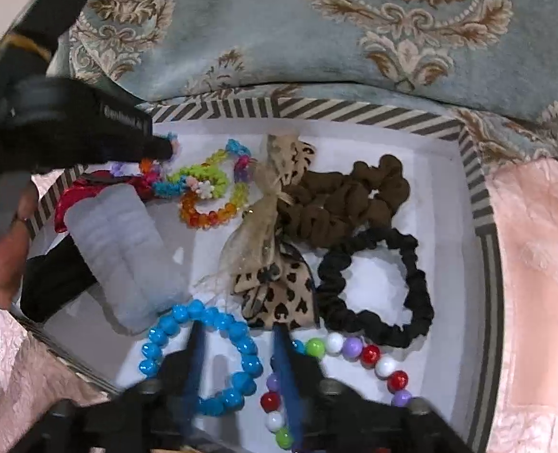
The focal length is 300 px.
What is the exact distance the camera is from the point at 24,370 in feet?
0.420

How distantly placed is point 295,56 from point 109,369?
0.280 metres

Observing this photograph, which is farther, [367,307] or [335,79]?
[335,79]

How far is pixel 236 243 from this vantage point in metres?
0.158

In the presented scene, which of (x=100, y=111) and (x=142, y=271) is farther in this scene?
(x=142, y=271)

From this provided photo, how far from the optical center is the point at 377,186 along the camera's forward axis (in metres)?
0.160

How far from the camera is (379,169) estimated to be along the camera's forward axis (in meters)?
0.161

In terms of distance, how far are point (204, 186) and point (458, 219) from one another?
0.173 m

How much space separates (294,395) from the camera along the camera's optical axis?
0.077 m

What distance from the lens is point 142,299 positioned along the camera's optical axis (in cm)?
13.6

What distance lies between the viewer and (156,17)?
258 millimetres

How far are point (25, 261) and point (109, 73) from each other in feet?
0.939

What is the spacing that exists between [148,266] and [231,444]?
9.8 cm

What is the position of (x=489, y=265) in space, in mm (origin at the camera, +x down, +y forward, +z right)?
(16, 116, 104)

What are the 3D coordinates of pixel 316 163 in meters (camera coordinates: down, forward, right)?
(-0.046, 0.211, 0.028)

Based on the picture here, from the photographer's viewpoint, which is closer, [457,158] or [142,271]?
[142,271]

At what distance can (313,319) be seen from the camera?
13.4 centimetres

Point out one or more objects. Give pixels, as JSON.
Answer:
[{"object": "blue bead bracelet", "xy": [251, 365]}]
